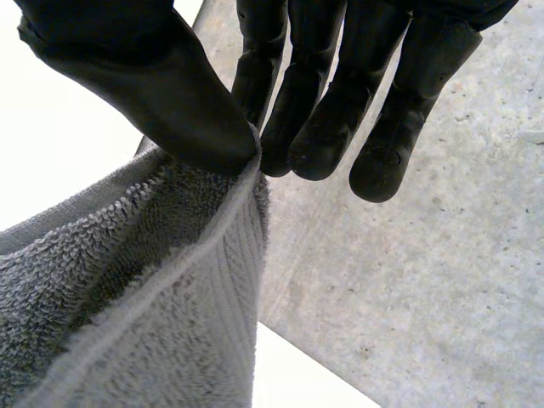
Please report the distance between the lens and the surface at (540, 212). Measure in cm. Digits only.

57.2

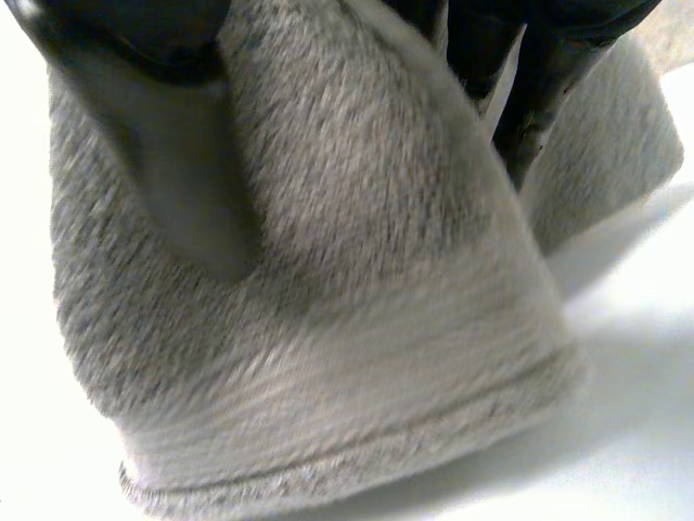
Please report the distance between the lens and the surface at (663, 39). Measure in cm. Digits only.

55.3

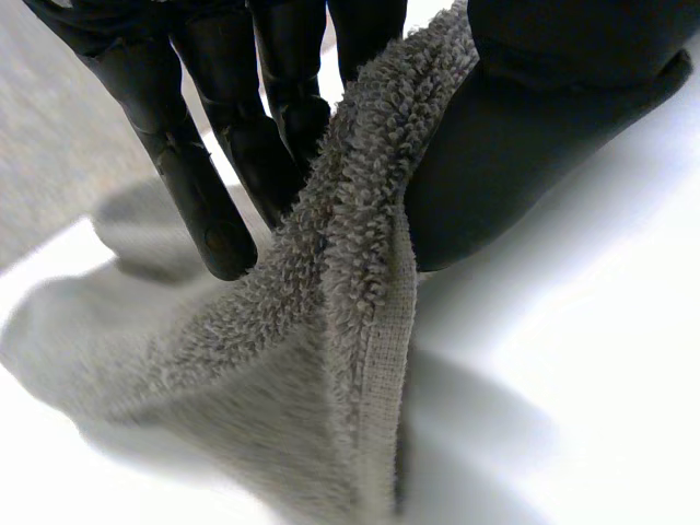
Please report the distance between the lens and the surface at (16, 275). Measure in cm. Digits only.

53.1

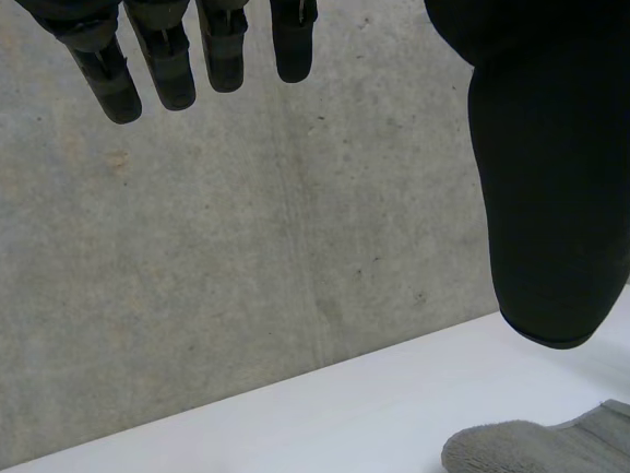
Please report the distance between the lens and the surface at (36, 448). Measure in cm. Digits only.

62.7

